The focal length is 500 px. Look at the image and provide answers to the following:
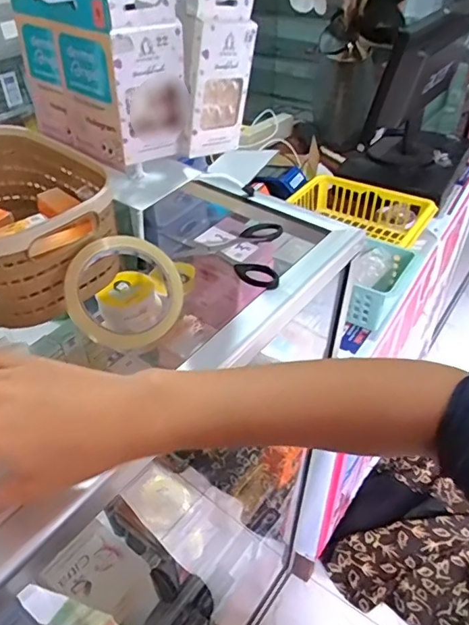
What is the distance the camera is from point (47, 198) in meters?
0.51

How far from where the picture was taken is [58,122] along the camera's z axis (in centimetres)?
50.7

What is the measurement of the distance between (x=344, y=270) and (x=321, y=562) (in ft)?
3.20

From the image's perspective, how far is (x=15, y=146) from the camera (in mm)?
528

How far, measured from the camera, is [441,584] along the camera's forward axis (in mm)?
1224

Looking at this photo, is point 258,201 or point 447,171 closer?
point 258,201

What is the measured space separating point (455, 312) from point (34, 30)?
1.82 meters

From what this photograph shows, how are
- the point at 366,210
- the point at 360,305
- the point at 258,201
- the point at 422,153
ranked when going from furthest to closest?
the point at 422,153 → the point at 366,210 → the point at 360,305 → the point at 258,201

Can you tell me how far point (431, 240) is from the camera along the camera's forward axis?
95.1 cm

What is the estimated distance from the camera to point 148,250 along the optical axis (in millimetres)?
440

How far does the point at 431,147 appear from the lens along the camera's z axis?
3.688ft

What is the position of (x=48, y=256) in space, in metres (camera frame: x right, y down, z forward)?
(-0.154, -0.047, 0.414)

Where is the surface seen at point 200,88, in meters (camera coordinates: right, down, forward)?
(-0.031, -0.206, 0.461)

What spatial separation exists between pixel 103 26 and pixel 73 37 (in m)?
0.05

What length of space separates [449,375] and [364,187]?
73.6 cm

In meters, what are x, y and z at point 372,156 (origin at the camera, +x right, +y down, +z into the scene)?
(0.299, -0.337, 1.085)

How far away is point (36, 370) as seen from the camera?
0.28 meters

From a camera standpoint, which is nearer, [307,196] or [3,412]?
[3,412]

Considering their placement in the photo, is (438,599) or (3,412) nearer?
(3,412)

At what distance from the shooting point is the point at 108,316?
69.9 centimetres

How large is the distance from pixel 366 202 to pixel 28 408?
879 mm

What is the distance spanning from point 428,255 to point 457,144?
0.35 meters

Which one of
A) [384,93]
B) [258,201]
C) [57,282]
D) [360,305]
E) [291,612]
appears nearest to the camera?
[57,282]
